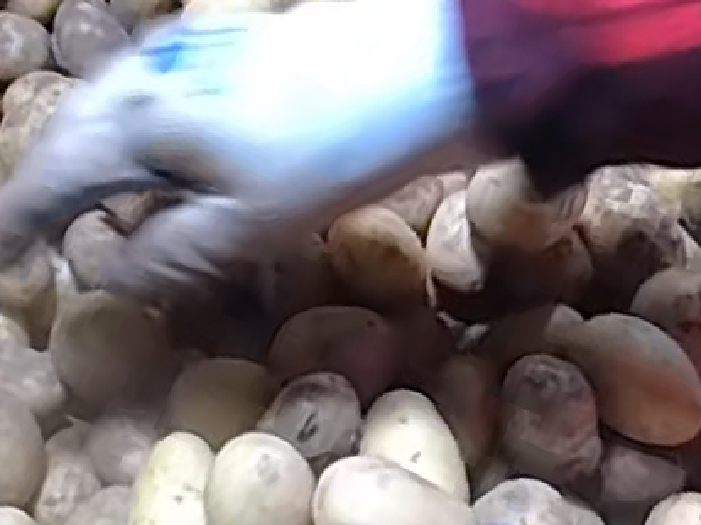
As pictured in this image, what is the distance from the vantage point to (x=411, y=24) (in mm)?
310

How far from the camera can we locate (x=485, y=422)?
427mm

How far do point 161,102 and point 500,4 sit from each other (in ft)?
0.334

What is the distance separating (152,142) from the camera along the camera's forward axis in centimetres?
31.5

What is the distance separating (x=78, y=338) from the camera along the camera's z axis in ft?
1.404

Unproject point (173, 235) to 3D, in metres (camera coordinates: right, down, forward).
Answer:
(-0.056, -0.009, 0.337)

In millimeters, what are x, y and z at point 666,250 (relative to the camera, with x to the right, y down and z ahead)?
(138, -5, 467)

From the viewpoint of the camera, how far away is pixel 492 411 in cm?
42.8

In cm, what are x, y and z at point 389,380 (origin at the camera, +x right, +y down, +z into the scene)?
(1.6, 4.7, 43.2)

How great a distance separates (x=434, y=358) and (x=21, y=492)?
0.169 metres

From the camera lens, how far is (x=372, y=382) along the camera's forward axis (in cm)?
43.2

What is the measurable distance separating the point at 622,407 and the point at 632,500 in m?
0.043

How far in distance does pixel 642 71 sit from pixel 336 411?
166mm

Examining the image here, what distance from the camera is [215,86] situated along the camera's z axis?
31.1 cm

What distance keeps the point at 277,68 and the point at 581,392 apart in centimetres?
17.8

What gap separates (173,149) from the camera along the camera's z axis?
315mm

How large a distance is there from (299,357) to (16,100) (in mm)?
206

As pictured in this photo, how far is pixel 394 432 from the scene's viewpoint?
0.389 meters
